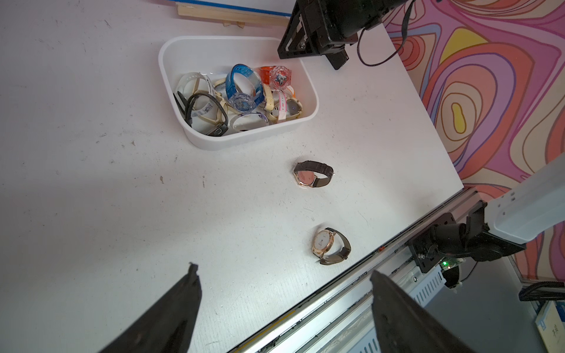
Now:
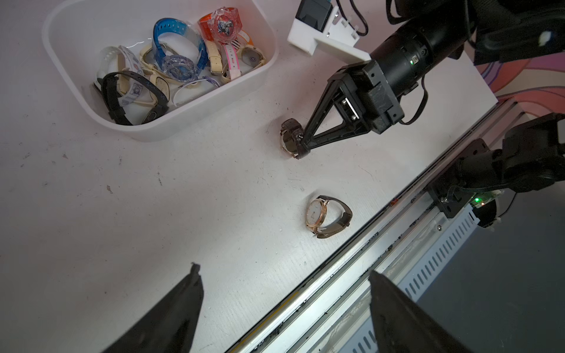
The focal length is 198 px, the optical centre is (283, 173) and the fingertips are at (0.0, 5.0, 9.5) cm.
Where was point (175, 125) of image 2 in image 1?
[230, 143]
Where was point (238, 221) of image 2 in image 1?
[258, 233]
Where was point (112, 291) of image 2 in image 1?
[142, 270]
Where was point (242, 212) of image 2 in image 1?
[263, 227]
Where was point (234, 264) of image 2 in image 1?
[249, 270]
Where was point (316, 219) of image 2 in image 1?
[324, 247]
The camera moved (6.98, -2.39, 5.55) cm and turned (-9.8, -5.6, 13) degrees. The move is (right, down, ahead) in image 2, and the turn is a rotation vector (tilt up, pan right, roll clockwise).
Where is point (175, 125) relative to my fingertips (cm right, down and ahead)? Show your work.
Same point in image 1: (230, 143)
Lens distortion: small
Without the rotation = (230, 143) rotated by (9.8, 5.6, -13) degrees = (239, 119)
Shift in x = 239 − 175 = 64 px
Pixels from centre = 239 − 283 = -44 px
Depth = (focal length × move right − pixels from centre × move ahead) / shift = (198 × 6.98 − (-44) × 5.55) / 64 = (1382.04 − (-244.2)) / 64 = 1626.24 / 64 = 25.4 cm
Right of the camera ≈ -13.9 cm
Down from the camera ≈ -5.8 cm
From the fingertips = (right, down, depth) − fingertips = (-13.9, -5.8, 25.4) − (0.0, 5.0, 9.5) = (-13.9, -10.8, 15.9) cm
Is that point where the fingertips would close? no
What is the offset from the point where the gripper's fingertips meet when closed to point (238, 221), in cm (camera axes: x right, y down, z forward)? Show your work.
Same point in image 1: (258, 233)
Lens distortion: small
Without the rotation = (258, 233) rotated by (9.8, 5.6, -13) degrees = (288, 199)
Shift in x = 288 − 238 = 50 px
Pixels from centre = 288 − 283 = 5 px
Depth = (focal length × move right − pixels from centre × move ahead) / shift = (198 × 6.98 − 5 × 5.55) / 50 = (1382.04 − 27.75) / 50 = 1354.29 / 50 = 27.1 cm
Right of the camera ≈ -6.2 cm
Down from the camera ≈ 6.2 cm
From the fingertips = (right, down, depth) − fingertips = (-6.2, 6.2, 27.1) − (0.0, 5.0, 9.5) = (-6.2, 1.2, 17.6) cm
Is that point where the fingertips would close? no
